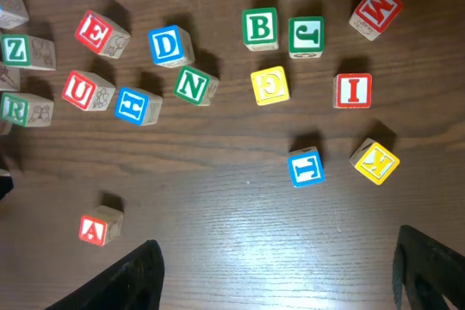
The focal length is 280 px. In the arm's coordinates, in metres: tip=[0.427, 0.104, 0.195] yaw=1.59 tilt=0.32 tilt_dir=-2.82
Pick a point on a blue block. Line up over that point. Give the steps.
Blue block: pixel (304, 163)
Where the gripper would land: (289, 169)
Error right in the picture: about 0.013 m
Error up in the picture: about 0.007 m
Picture right, in the arm's axes = (cos(yaw), sin(yaw)) = (cos(1.59), sin(1.59)) = (-0.019, 1.000)
Picture up, in the arm's axes = (-sin(yaw), cos(yaw)) = (-1.000, -0.019)
Move = error right * picture right + error up * picture up = 0.013 * (-0.019, 1.000) + 0.007 * (-1.000, -0.019) = (-0.007, 0.013) m
New position = tip + move = (0.427, 0.104) + (-0.007, 0.013) = (0.420, 0.117) m
Length of the move = sqrt((-0.007)^2 + 0.013^2) = 0.015 m
Lined up before the move (within 0.02 m)? 0.015 < 0.02, so yes
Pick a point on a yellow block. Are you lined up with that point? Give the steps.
Yellow block: pixel (269, 85)
Where the gripper would land: (289, 169)
Error right in the picture: about -0.019 m
Error up in the picture: about 0.077 m
Picture right, in the arm's axes = (cos(yaw), sin(yaw)) = (cos(1.59), sin(1.59)) = (-0.019, 1.000)
Picture up, in the arm's axes = (-sin(yaw), cos(yaw)) = (-1.000, -0.019)
Move = error right * picture right + error up * picture up = -0.019 * (-0.019, 1.000) + 0.077 * (-1.000, -0.019) = (-0.077, -0.020) m
New position = tip + move = (0.427, 0.104) + (-0.077, -0.020) = (0.350, 0.084) m
Length of the move = sqrt((-0.077)^2 + (-0.020)^2) = 0.080 m
Lined up (within 0.02 m)? 0.080 >= 0.02, so no
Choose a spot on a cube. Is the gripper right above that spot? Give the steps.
Cube: pixel (373, 160)
Where the gripper would land: (289, 169)
Error right in the picture: about 0.076 m
Error up in the picture: about 0.010 m
Picture right, in the arm's axes = (cos(yaw), sin(yaw)) = (cos(1.59), sin(1.59)) = (-0.019, 1.000)
Picture up, in the arm's axes = (-sin(yaw), cos(yaw)) = (-1.000, -0.019)
Move = error right * picture right + error up * picture up = 0.076 * (-0.019, 1.000) + 0.010 * (-1.000, -0.019) = (-0.011, 0.076) m
New position = tip + move = (0.427, 0.104) + (-0.011, 0.076) = (0.416, 0.180) m
Length of the move = sqrt((-0.011)^2 + 0.076^2) = 0.077 m
Lined up (within 0.02 m)? 0.077 >= 0.02, so no
